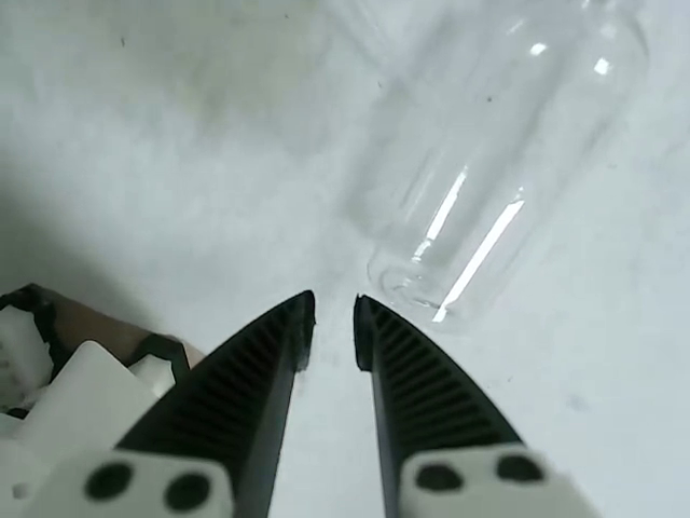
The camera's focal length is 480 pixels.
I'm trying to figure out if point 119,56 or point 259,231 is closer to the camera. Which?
Point 119,56 is nearer.

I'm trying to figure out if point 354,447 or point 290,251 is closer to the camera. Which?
Point 290,251 is nearer.

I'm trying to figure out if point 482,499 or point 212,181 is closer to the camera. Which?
Point 482,499 is nearer.

